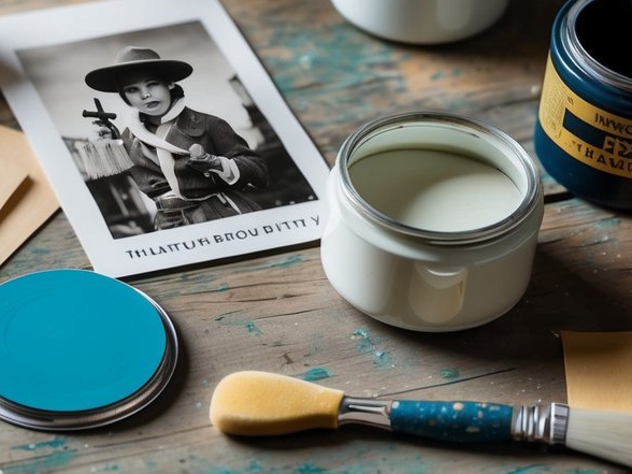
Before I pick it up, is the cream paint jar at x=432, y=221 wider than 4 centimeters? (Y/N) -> Y.
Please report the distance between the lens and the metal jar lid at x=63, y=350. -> 77.1 centimeters.
